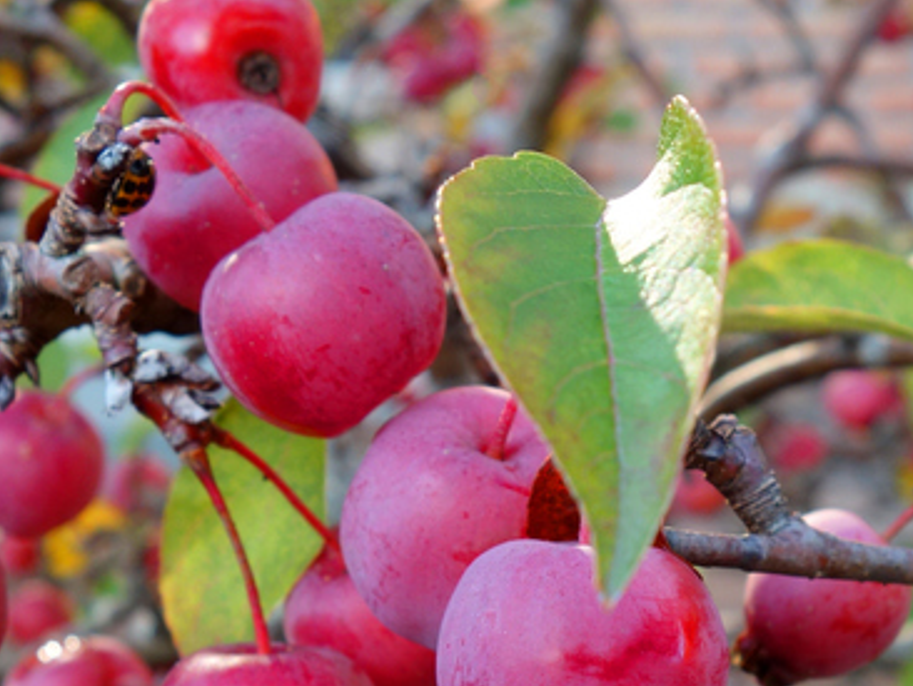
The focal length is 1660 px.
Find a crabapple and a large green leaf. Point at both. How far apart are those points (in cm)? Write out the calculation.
Crabapple: pixel (579, 672), depth ≈ 16.1 cm
Large green leaf: pixel (597, 318), depth ≈ 14.8 cm
Gap across the image ≈ 3.3 cm
Depth gap = 16.1 − 14.8 = 1.3 cm
Distance = √(gap across the image² + depth gap²) = √(3.3² + 1.3²) = 3.5 cm
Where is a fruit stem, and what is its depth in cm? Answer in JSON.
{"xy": [235, 542], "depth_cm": 19.5}
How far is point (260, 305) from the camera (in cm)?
17.8
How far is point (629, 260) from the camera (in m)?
0.15
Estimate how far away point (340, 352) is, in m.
0.18
